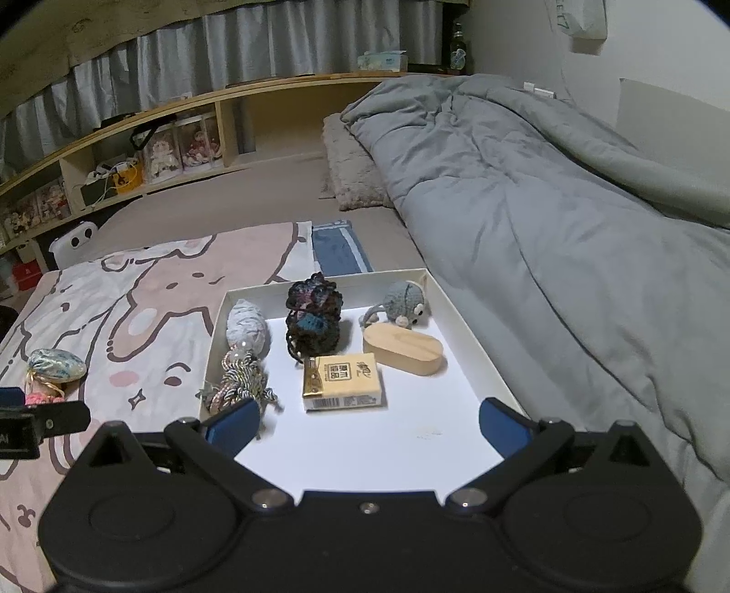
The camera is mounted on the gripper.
Question: What depth does the camera see the point at (497, 429) at? (Unit: cm)
Answer: 11.2

Question: What's the depth of the point at (357, 472) in this frame? (Unit: cm)
Answer: 27.1

Question: camera to the point at (404, 477) distance pls
(Unit: cm)
Answer: 26.6

Question: Which is closer: the point at (220, 165), the point at (94, 255)?
Answer: point at (94, 255)

Question: In this photo, does the point at (515, 243) lie less than 20 centimetres from the point the shot was taken from?
Answer: No

Question: How far away from the viewer does the point at (303, 168) sit? (Unit: cm)
Answer: 98.3

